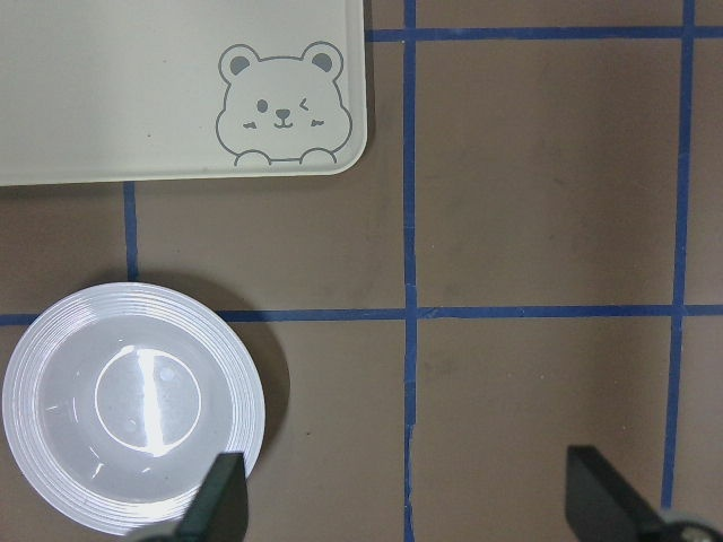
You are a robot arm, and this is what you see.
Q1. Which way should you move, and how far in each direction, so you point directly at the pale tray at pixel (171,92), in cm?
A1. 17.6 centimeters left and 17.7 centimeters up, roughly.

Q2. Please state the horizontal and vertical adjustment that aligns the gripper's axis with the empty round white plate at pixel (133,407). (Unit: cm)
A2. Go 21.9 centimeters left and 9.8 centimeters down.

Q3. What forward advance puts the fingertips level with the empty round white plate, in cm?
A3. 30.0 centimeters from the fingertips.

